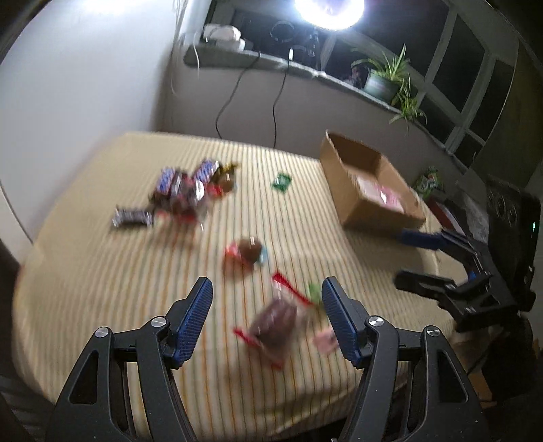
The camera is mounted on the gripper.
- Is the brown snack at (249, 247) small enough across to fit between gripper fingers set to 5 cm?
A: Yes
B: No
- A
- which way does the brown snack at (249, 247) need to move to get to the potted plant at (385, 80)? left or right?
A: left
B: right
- B
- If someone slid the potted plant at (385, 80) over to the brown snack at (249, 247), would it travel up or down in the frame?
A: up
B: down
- B
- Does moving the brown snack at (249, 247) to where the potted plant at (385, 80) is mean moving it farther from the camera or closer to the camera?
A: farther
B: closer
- A
